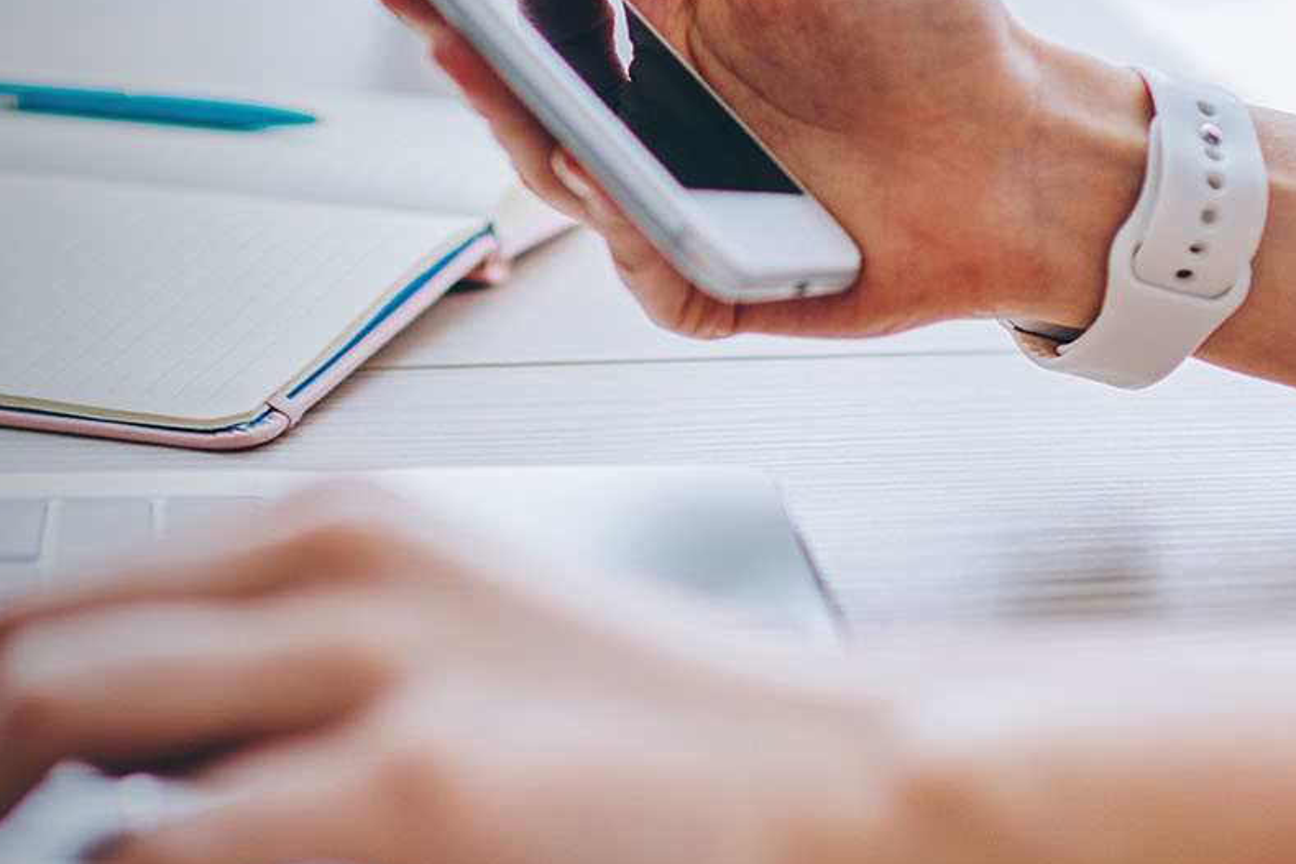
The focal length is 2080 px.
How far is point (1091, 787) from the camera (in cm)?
23.7
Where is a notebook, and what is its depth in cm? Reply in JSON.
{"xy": [17, 263], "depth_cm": 46.9}
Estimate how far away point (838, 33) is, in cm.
43.7
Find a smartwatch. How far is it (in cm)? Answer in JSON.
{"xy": [1170, 243], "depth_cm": 41.4}
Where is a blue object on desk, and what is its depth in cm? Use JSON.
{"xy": [86, 102], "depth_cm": 57.2}
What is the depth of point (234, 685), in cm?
24.2
